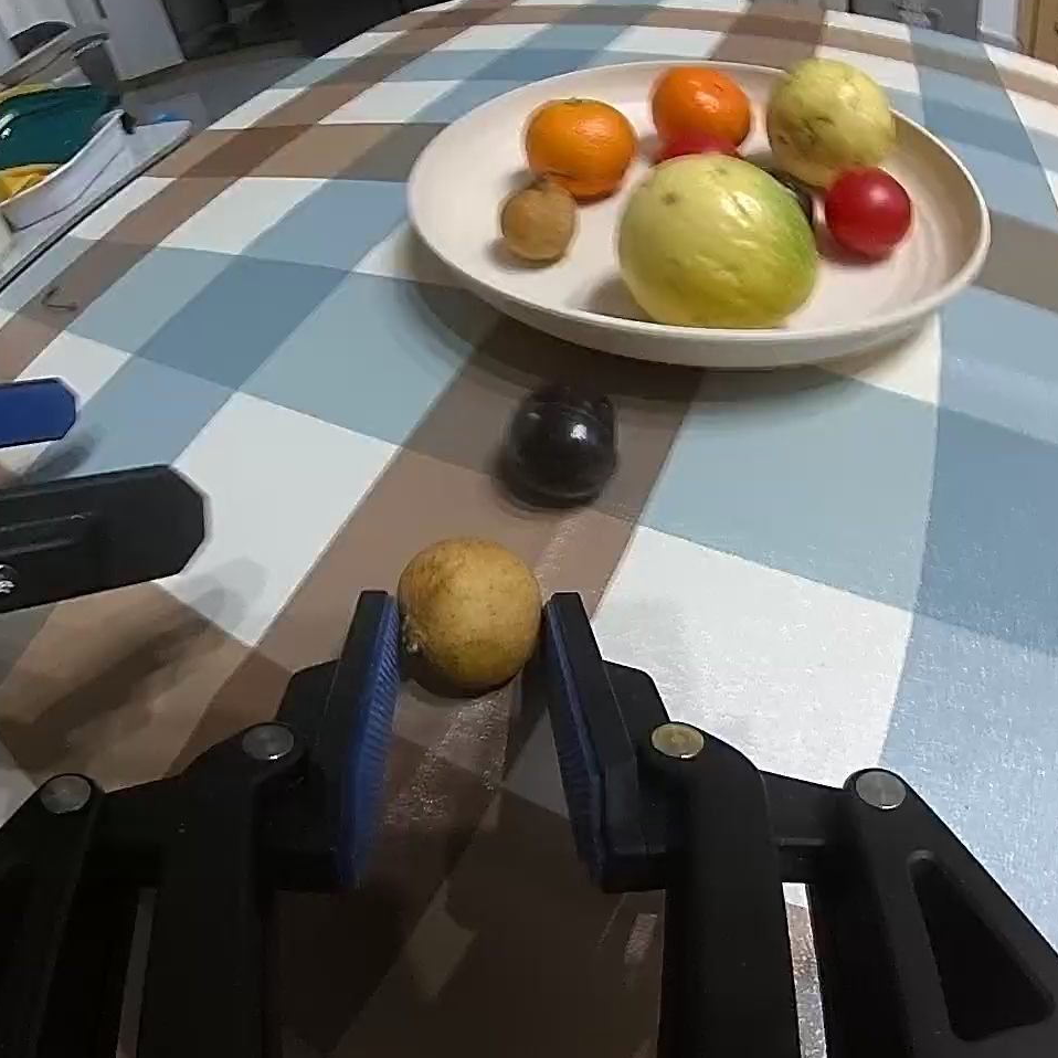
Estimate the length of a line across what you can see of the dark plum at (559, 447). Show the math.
Physical size ≈ 2.7 cm
Opposite edges: (504, 435), (616, 461)
Size in pixels = √((616 − 504)² + (461 − 435)²) = 115 px
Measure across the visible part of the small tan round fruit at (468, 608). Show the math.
Physical size ≈ 3.1 cm
Opposite edges: (468, 538), (468, 697)
Size in pixels = 697 − 538 = 159 px
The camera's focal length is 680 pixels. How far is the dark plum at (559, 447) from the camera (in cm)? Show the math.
Distance from the camera = focal length × physical size / size in pixels = 680 × 2.7 / 115 = 16.0 cm
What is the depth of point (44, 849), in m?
0.055
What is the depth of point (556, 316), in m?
0.172
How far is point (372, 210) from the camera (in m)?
0.282
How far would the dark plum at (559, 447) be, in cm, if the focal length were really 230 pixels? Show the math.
Distance from the camera = focal length × physical size / size in pixels = 230 × 2.7 / 115 = 5.4 cm
